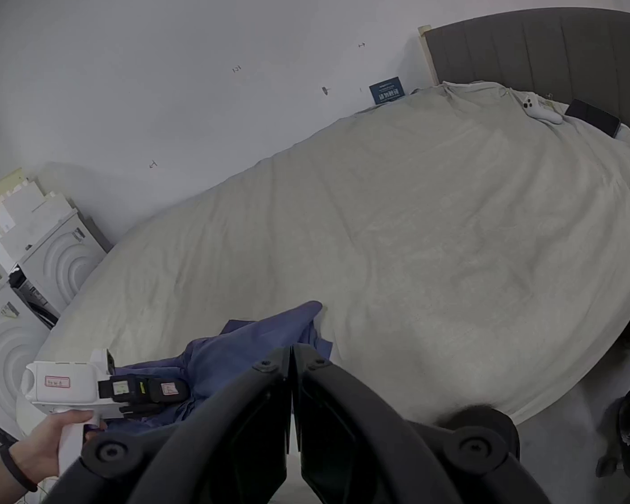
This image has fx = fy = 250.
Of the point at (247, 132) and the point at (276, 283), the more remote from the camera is the point at (247, 132).
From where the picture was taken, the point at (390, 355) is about 24.8cm away.
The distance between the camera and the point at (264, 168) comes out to 96.0cm.
